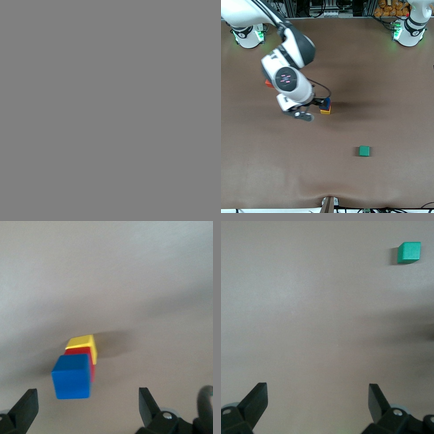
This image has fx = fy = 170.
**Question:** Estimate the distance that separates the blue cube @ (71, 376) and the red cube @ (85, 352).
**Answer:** 6.7 cm

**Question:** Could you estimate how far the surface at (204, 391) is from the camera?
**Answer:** 16.2 cm

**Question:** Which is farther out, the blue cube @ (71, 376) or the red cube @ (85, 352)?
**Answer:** the red cube

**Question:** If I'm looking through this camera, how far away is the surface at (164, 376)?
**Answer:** 41.0 cm

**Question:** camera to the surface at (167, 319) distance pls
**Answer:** 36.5 cm

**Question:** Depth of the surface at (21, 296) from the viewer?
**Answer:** 35.0 cm

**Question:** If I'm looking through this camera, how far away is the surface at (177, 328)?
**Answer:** 37.1 cm

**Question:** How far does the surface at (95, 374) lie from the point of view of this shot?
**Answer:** 41.0 cm

